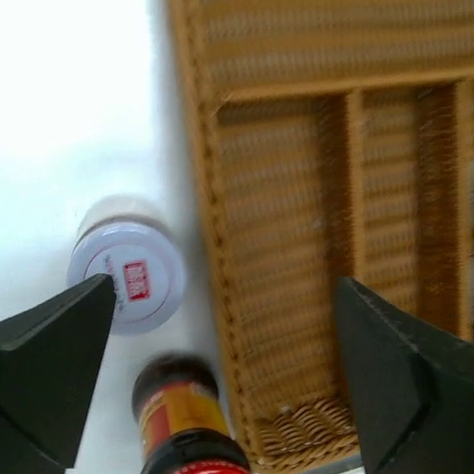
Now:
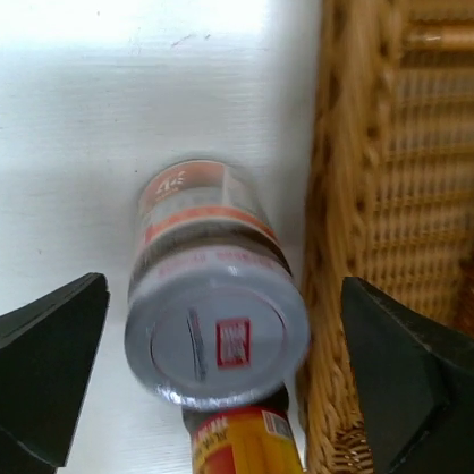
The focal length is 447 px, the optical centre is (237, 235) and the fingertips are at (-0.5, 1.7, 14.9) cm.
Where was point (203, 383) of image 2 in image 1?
[121, 315]
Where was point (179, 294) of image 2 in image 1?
[98, 247]
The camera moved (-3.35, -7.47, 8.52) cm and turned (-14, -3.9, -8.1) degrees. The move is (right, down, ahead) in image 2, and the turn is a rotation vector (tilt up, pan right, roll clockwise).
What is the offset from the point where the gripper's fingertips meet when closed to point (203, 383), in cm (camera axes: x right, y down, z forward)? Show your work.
Same point in image 1: (121, 315)
Lens distortion: small
With the camera's turn undone = (121, 315) rotated by (14, 3.9, 8.1) degrees = (152, 190)
Parallax in y = 190 - 383 = -193 px
Pixels from centre = 190 - 235 = -45 px
Depth = (focal length * move down - pixels from centre * move ahead) / parallax = (447 * (-7.47) - (-45) * 8.52) / (-193) = (-3339.09 - (-383.4)) / (-193) = -2955.69 / (-193) = 15.3 cm
Right of the camera = (x - centre x) * depth / focal length = (203 - 237) * 15.3 / 447 = -1.2 cm
Down from the camera = (y - centre y) * depth / focal length = (383 - 235) * 15.3 / 447 = 5.1 cm
Offset = (right, down, depth) - fingertips = (-1.2, 5.1, 15.3) - (-0.5, 1.7, 14.9) = (-0.7, 3.4, 0.4) cm
Would the fingertips close on that exact spot? no
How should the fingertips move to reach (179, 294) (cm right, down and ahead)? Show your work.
Same point in image 1: (98, 247)
Lens distortion: small
With the camera's turn undone = (98, 247) rotated by (14, 3.9, 8.1) degrees = (135, 119)
Parallax in y = 119 - 294 = -175 px
Pixels from centre = 119 - 235 = -116 px
Depth = (focal length * move down - pixels from centre * move ahead) / parallax = (447 * (-7.47) - (-116) * 8.52) / (-175) = (-3339.09 - (-988.32)) / (-175) = -2350.77 / (-175) = 13.4 cm
Right of the camera = (x - centre x) * depth / focal length = (179 - 237) * 13.4 / 447 = -1.7 cm
Down from the camera = (y - centre y) * depth / focal length = (294 - 235) * 13.4 / 447 = 1.8 cm
Offset = (right, down, depth) - fingertips = (-1.7, 1.8, 13.4) - (-0.5, 1.7, 14.9) = (-1.2, 0.1, -1.5) cm
Would the fingertips close on that exact spot? maybe
